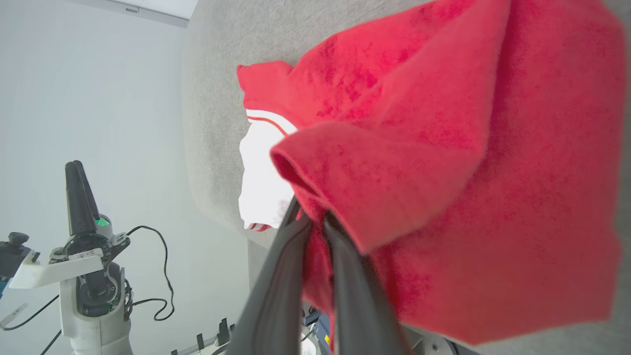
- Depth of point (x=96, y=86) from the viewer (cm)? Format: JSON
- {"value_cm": 73}
